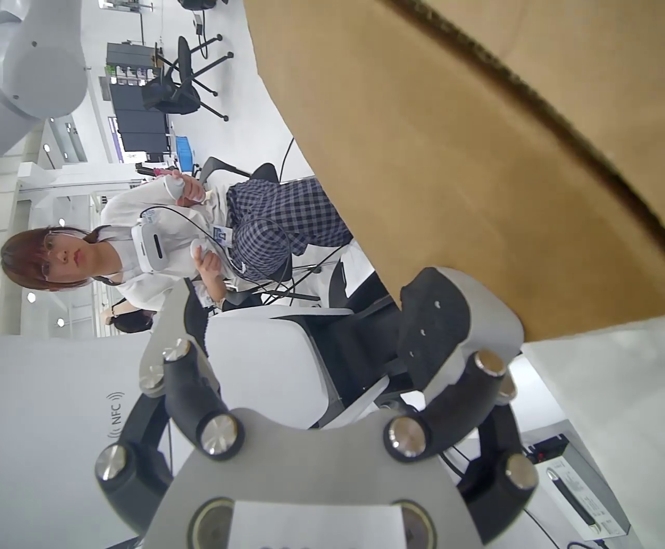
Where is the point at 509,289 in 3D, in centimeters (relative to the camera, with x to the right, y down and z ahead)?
(6.2, 0.7, 7.7)

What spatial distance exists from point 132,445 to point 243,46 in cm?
250.8

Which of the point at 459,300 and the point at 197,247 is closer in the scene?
the point at 459,300

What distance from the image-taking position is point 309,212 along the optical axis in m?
0.670

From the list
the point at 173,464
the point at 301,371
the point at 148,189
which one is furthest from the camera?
the point at 148,189

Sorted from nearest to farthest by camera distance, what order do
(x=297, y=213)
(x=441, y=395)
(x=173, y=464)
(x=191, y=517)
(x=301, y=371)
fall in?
1. (x=191, y=517)
2. (x=441, y=395)
3. (x=173, y=464)
4. (x=301, y=371)
5. (x=297, y=213)

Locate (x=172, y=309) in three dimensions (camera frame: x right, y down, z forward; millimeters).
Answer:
(-58, 16, 97)

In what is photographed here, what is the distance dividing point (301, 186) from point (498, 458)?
68.0 cm

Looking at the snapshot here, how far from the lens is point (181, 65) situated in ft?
6.667

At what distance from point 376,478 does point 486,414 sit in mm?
37

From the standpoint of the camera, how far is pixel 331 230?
72.2 centimetres

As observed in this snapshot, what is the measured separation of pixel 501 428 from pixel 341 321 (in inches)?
22.49

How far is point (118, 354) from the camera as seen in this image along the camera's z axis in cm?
24.9

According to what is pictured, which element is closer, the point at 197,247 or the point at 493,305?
the point at 493,305

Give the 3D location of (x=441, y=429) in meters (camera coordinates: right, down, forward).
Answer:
(0.030, 0.040, 0.059)

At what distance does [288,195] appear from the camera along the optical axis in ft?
2.195

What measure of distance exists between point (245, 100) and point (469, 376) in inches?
96.70

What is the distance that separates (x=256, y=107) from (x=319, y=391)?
2.111 meters

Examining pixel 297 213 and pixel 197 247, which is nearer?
pixel 297 213

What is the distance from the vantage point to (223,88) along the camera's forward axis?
2.289m

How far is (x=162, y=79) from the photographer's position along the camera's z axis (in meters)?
2.111

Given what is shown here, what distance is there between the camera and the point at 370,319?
2.163ft

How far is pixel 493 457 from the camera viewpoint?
0.065m
